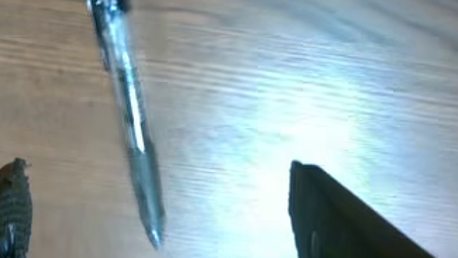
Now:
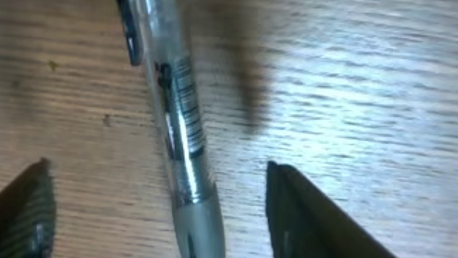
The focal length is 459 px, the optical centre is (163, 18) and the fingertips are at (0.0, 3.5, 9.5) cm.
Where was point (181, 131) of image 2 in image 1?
[132, 108]
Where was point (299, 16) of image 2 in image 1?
[193, 45]
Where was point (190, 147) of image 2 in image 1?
[139, 118]
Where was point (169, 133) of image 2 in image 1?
[124, 107]
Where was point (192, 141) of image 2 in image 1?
[140, 114]
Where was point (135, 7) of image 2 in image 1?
[107, 39]
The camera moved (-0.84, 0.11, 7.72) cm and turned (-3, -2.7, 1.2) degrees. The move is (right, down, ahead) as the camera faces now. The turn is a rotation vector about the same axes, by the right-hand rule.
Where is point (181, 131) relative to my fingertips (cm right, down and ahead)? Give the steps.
Match in image 1: (132, 108)
Lens distortion: small
Corrected for the turn = (132, 108) rotated by (3, 2.7, -1.2) degrees = (155, 84)
Parallax in y = 84 - 131 = -47 px
Pixels from centre = 84 - 18 = 66 px
Depth = (focal length * move down - pixels from centre * move ahead) / parallax = (459 * 0.11 - 66 * 7.72) / (-47) = (50.49 - 509.52) / (-47) = -459.03 / (-47) = 9.8 cm
Right of the camera = (x - centre x) * depth / focal length = (181 - 163) * 9.8 / 459 = 0.4 cm
Down from the camera = (y - centre y) * depth / focal length = (131 - 18) * 9.8 / 459 = 2.4 cm
From the fingertips = (right, down, depth) - fingertips = (0.4, 2.4, 9.8) - (0.0, 3.5, 9.5) = (0.4, -1.1, 0.3) cm
Between the fingers? maybe
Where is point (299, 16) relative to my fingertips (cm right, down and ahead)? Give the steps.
Match in image 1: (193, 45)
Lens distortion: small
Corrected for the turn = (193, 45) rotated by (3, 2.7, -1.2) degrees = (215, 20)
Parallax in x = 215 - 299 = -84 px
Pixels from centre = 215 - 163 = 52 px
Depth = (focal length * move right - pixels from centre * move ahead) / parallax = (459 * (-0.84) - 52 * 7.72) / (-84) = (-385.56 - 401.44) / (-84) = -787 / (-84) = 9.4 cm
Right of the camera = (x - centre x) * depth / focal length = (299 - 163) * 9.4 / 459 = 2.8 cm
Down from the camera = (y - centre y) * depth / focal length = (16 - 18) * 9.4 / 459 = 0.0 cm
From the fingertips = (right, down, depth) - fingertips = (2.8, 0.0, 9.4) - (0.0, 3.5, 9.5) = (2.8, -3.5, -0.1) cm
Between the fingers? no
